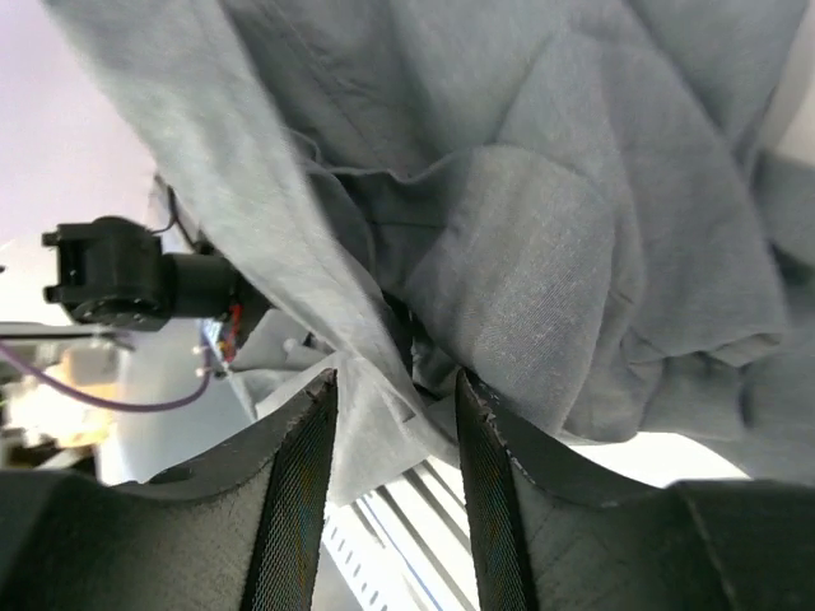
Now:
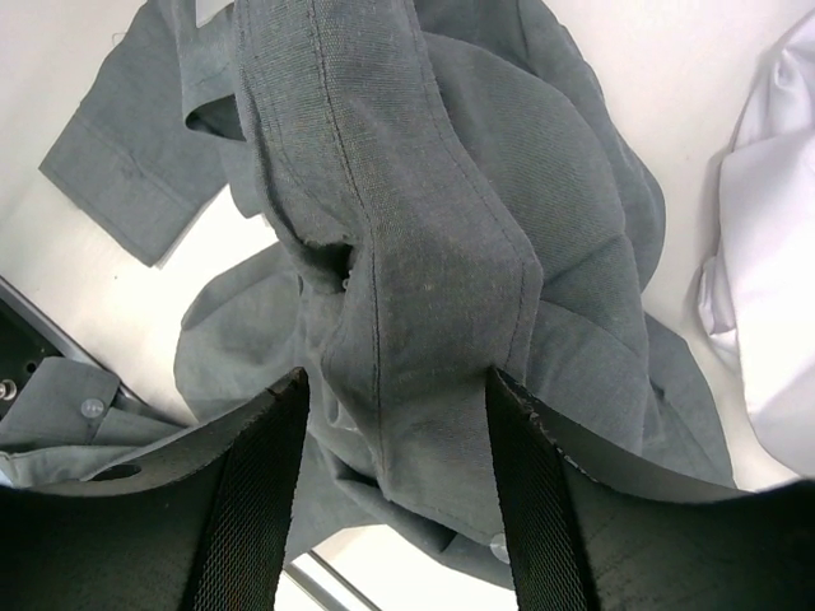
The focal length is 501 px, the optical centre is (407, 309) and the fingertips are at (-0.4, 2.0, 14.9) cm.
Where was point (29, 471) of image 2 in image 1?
[245, 387]
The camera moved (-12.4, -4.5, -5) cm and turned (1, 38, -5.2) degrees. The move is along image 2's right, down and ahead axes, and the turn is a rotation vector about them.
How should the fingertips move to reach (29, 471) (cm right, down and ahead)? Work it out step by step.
Match in image 1: (245, 387)
Lens distortion: small
With the camera's turn undone = (245, 387) rotated by (-1, -38, 5.2) degrees = (-351, 406)
Parallax in x = -351 − 29 = -380 px
Pixels from centre = -351 − 407 = -758 px
Depth = (focal length × move right − pixels from centre × move ahead) ÷ parallax = (501 × (-12.4) − (-758) × (-5)) ÷ (-380) = (-6212.4 − 3790) ÷ (-380) = -10002.4 ÷ (-380) = 26.3 cm
Right of the camera ≈ -20.1 cm
Down from the camera ≈ 8.6 cm
Offset = (right, down, depth) − fingertips = (-20.1, 8.6, 26.3) − (-0.4, 2.0, 14.9) = (-19.7, 6.6, 11.4) cm
Between the fingers? no
